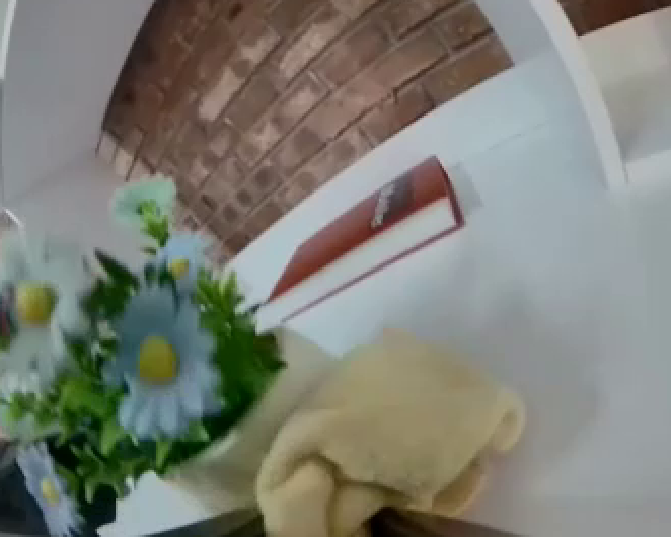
- Let me know the depth of the spot at 592,238. A rough figure will do. Use a full sentence.
- Looking through the camera, the spot at 592,238 is about 171mm away.
- Work out how far the spot at 303,446 is from the spot at 327,471. A rough figure will do. Use a full sentence.
- Taking depth into account, the spot at 303,446 and the spot at 327,471 are 11mm apart.
- The spot at 106,225: less than 300mm from camera? (yes/no)
- No
- please estimate depth for the spot at 327,471
A rough figure will do. Use a full sentence.
- The spot at 327,471 sits 79mm from the camera.
